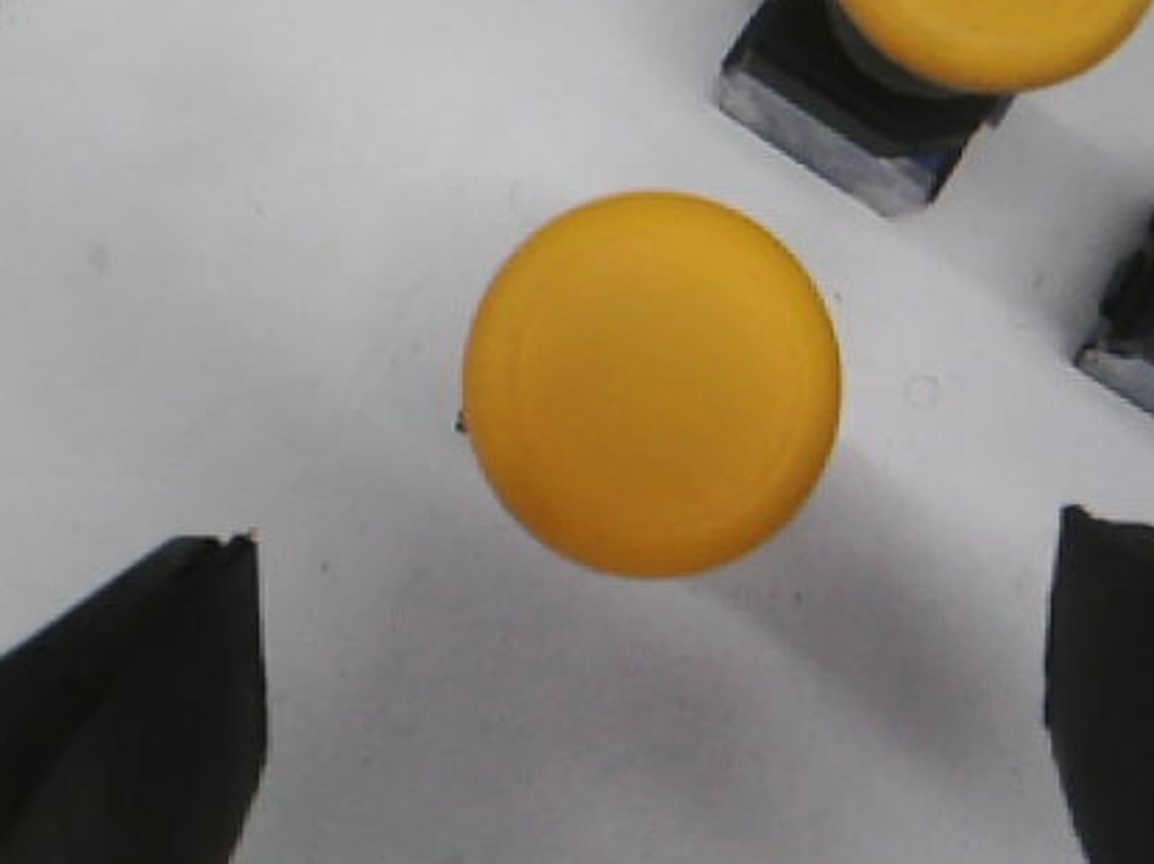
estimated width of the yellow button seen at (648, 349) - 3.7cm
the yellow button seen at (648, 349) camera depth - 13.5cm
